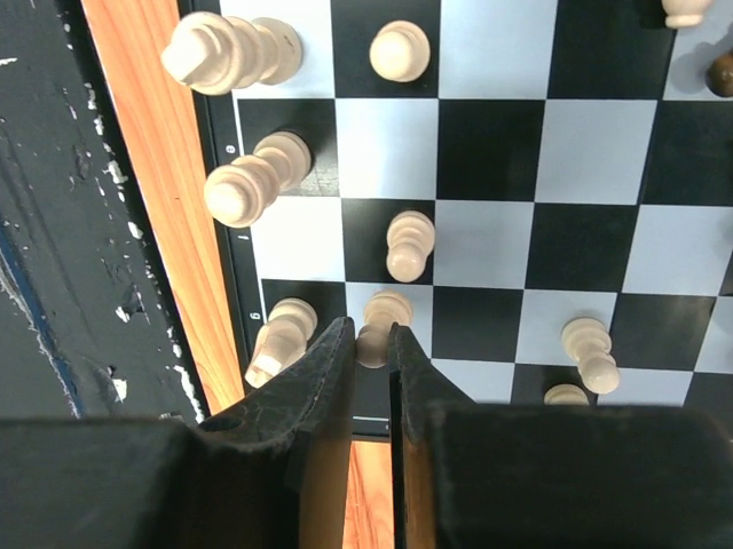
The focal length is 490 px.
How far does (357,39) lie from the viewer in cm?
14.2

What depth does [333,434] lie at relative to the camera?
9.7 cm

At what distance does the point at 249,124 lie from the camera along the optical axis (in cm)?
15.9

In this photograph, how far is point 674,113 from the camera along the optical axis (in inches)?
5.41

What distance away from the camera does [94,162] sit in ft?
0.630

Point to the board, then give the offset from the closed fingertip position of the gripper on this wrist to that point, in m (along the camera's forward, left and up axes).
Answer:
[489,148], offset (0.000, -0.036, 0.056)

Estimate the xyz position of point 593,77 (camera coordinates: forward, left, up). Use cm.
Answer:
(13.7, -6.5, 5.7)

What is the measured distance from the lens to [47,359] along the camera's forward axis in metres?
0.238

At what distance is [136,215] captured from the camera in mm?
202

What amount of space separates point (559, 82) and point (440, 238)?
60 millimetres

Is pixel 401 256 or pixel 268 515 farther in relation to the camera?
pixel 401 256

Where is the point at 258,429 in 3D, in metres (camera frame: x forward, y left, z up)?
(0.070, 0.015, -0.022)

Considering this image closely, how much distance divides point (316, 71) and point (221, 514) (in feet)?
0.432

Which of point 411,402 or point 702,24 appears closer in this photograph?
point 411,402

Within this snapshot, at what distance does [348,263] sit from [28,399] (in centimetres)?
19.1

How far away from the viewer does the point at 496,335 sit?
0.587 feet

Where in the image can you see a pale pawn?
[380,319]

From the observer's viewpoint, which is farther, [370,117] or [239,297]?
[239,297]

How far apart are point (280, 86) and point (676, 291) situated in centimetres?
14.6
